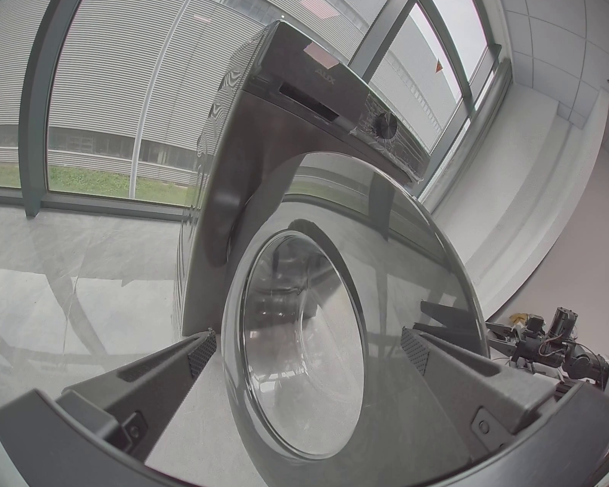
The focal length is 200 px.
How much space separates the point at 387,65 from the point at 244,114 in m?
1.350

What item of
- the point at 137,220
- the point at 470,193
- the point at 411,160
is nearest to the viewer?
the point at 411,160

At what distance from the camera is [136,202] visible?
858 mm

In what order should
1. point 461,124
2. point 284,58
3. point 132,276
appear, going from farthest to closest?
point 461,124, point 132,276, point 284,58

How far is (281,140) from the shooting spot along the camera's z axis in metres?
0.308

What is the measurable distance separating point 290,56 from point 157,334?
80.1 cm

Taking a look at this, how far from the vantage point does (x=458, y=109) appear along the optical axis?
1.514 meters

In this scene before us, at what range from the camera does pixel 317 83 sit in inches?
10.07

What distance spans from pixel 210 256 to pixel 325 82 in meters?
0.400

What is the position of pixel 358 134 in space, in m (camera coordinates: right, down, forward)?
(0.109, -0.217, 0.357)

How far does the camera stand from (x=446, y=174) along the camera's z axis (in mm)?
1890

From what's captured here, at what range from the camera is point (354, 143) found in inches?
14.63

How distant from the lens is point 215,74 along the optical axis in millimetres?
669

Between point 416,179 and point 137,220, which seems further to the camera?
point 137,220

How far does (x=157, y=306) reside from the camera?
1.977ft

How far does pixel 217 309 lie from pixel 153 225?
0.695m

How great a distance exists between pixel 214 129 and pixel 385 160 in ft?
1.281

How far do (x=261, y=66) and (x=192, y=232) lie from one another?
0.329 m

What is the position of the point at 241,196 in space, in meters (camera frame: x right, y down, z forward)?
(-0.116, -0.085, 0.347)

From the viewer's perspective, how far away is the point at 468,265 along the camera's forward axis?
220.1 centimetres

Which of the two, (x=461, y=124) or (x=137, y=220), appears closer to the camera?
(x=137, y=220)

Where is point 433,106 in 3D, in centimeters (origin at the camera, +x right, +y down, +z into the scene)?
(120.6, -125.8, 139.0)

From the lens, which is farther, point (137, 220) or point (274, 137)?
point (137, 220)
